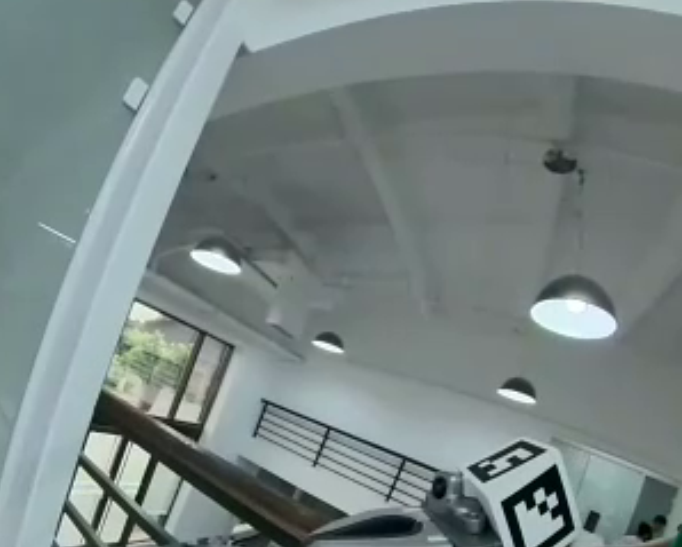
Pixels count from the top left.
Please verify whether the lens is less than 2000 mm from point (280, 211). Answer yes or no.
No.

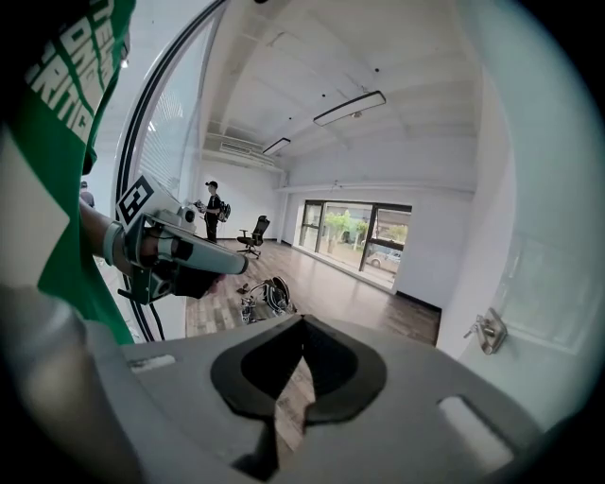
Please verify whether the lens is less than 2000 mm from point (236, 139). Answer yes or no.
No.

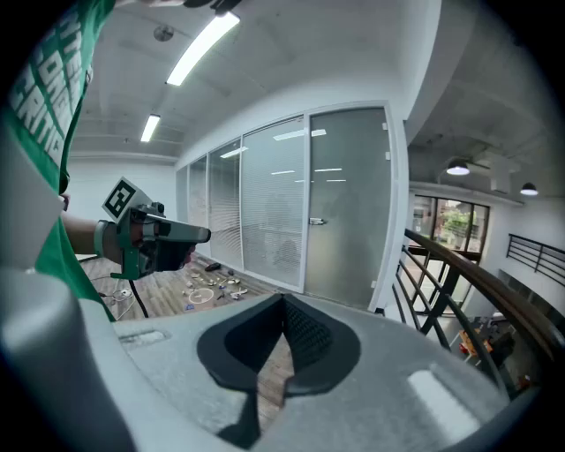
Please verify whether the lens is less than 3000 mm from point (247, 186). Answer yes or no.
Yes.

